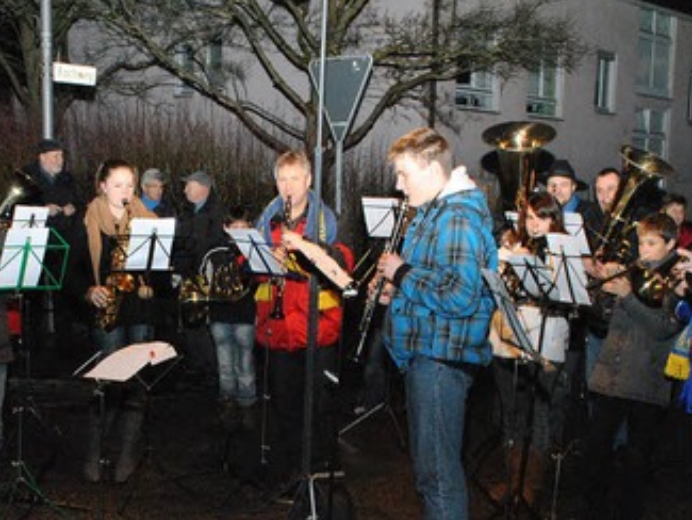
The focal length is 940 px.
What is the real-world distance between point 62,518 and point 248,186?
783cm

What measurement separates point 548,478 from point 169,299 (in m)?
3.95

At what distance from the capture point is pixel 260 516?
6.08 meters

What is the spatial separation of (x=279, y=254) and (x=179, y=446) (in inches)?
97.0

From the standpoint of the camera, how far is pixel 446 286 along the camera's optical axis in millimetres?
4480

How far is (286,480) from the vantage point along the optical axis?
22.2 feet

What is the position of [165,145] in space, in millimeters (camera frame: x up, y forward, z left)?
(1659, 13439, 2636)

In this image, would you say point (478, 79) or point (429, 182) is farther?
point (478, 79)

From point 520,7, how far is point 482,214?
426 inches

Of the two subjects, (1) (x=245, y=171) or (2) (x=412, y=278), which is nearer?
(2) (x=412, y=278)

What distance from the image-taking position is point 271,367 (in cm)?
703

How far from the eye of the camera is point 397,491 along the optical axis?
22.2 feet

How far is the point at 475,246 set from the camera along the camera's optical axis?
455cm

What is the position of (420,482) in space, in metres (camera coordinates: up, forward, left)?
(-1.12, 4.78, -0.37)

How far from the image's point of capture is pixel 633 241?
27.4ft

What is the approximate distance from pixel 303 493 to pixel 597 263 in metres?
2.79

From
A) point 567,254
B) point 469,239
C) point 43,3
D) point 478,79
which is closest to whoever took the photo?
point 469,239

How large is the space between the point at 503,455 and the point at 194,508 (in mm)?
2645

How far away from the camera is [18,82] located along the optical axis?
59.0 ft

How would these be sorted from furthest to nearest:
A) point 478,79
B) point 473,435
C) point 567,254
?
point 478,79, point 473,435, point 567,254

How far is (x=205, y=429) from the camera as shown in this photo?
8108 mm

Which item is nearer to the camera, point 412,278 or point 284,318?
point 412,278

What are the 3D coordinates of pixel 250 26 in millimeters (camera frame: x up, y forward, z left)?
(3603, 14377, 1486)
